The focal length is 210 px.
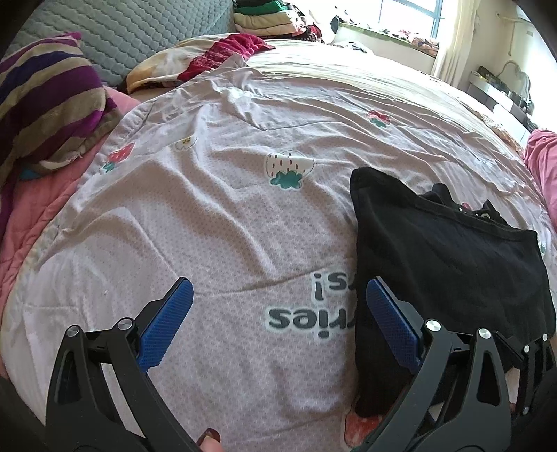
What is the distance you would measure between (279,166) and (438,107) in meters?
0.70

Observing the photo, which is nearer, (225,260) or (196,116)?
(225,260)

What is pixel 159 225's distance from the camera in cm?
19.3

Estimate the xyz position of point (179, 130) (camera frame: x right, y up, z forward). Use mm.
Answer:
(-154, 143, 290)

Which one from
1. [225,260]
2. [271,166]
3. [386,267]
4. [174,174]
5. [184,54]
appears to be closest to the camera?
[386,267]

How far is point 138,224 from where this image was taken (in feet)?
0.62

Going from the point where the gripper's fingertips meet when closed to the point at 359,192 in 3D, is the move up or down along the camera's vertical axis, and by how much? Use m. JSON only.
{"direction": "up", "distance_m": 0.062}

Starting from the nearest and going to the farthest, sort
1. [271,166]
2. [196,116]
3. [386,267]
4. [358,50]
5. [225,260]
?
[386,267], [225,260], [271,166], [196,116], [358,50]

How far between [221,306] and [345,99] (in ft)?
1.48

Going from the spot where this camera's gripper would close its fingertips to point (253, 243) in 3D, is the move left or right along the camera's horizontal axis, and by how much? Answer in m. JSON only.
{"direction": "left", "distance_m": 0.021}

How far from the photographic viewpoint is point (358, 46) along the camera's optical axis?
5.185 feet

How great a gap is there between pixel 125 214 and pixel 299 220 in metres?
0.19

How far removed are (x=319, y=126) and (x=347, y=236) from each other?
204 mm

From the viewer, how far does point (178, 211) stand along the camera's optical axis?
204 mm

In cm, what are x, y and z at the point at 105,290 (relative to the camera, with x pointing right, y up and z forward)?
(-16.4, -6.5, 14.7)

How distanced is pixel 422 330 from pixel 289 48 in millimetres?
1226

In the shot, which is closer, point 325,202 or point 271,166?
point 325,202

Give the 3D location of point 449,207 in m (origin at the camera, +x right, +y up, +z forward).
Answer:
(0.221, 0.018, 0.211)

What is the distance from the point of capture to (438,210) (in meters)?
0.21

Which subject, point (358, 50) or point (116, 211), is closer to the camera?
point (116, 211)

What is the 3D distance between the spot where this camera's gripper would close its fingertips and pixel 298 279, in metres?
0.05

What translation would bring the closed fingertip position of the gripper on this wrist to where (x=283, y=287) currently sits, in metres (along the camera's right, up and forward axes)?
(0.005, -0.018, 0.037)

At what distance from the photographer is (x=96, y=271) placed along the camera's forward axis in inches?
6.16

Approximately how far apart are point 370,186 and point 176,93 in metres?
0.41

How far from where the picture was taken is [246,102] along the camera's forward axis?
0.35 meters

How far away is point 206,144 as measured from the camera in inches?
10.74

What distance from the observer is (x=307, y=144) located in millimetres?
278
